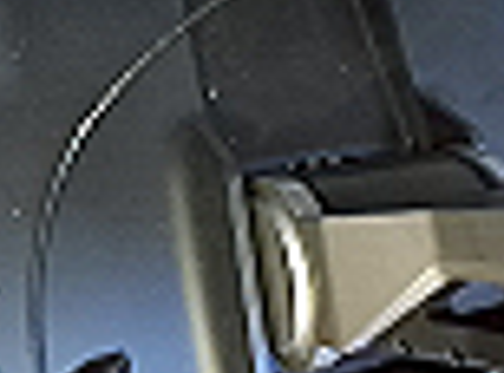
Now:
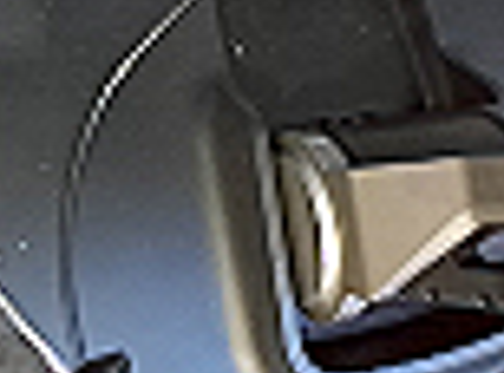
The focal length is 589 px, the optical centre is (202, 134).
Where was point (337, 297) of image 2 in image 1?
[310, 346]
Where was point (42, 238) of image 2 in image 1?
[10, 285]
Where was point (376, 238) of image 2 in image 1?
[347, 291]
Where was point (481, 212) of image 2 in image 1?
[451, 266]
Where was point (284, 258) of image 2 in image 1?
[258, 304]
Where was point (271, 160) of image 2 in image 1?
[245, 205]
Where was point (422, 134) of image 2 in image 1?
[397, 178]
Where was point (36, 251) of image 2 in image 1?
[3, 298]
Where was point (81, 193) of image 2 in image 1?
[54, 238]
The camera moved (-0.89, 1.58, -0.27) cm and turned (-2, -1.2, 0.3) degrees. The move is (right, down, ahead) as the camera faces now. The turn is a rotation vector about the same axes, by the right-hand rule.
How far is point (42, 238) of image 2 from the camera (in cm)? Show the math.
In image 1: (10, 285)
Lens distortion: small
With the camera's turn undone = (10, 285) rotated by (2, 1.2, -0.3) degrees = (26, 263)
Disparity in y = 263 − 238 = 25 px
Pixels from centre = 263 − 134 = 129 px
Depth = (focal length × move down − pixels from centre × move ahead) / disparity = (589 × 1.58 − 129 × (-0.27)) / 25 = (930.62 − (-34.83)) / 25 = 965.45 / 25 = 38.6 cm
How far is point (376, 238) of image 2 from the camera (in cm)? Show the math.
In image 1: (347, 291)
Lens distortion: small
With the camera's turn undone = (347, 291) rotated by (2, 1.2, -0.3) degrees = (360, 269)
Disparity in y = 269 − 238 = 31 px
Pixels from centre = 269 − 134 = 135 px
Depth = (focal length × move down − pixels from centre × move ahead) / disparity = (589 × 1.58 − 135 × (-0.27)) / 31 = (930.62 − (-36.45)) / 31 = 967.07 / 31 = 31.2 cm
